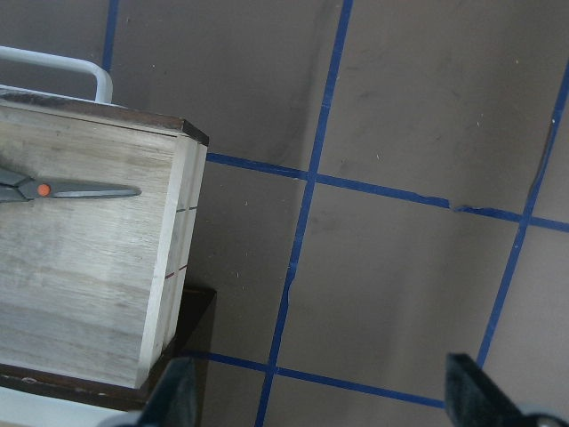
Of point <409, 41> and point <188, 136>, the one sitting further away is point <409, 41>.
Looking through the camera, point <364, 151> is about 44.5 cm away.
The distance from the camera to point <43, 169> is 35.9 cm.
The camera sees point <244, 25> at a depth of 43.0 cm.
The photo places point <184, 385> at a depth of 13.0 cm.
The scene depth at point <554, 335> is 46.9 cm.
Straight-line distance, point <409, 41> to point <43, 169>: 37.1 cm.
